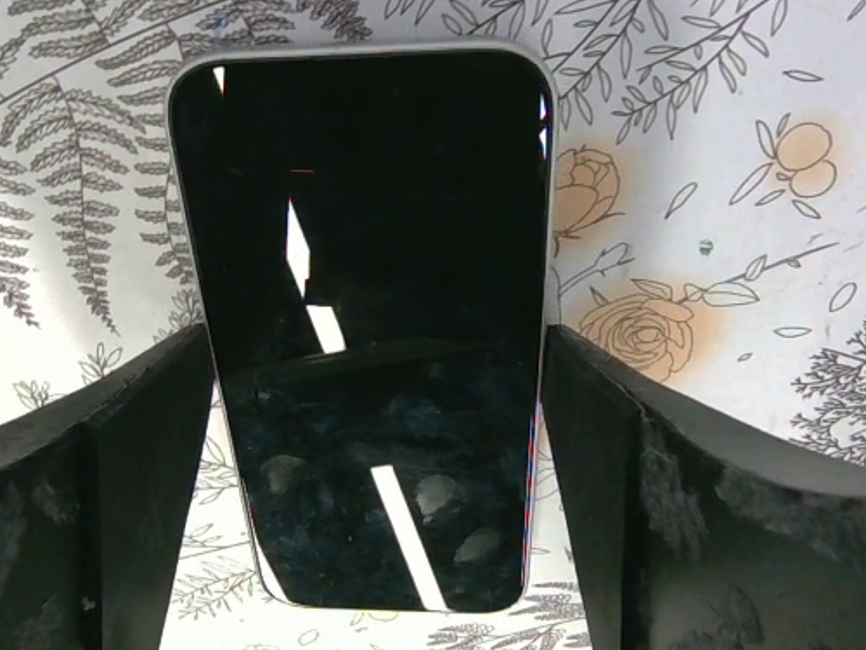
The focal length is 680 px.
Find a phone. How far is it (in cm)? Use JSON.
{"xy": [366, 186], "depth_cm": 12.9}
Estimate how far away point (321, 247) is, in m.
0.135
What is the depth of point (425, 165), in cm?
12.7
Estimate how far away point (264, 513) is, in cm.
17.2
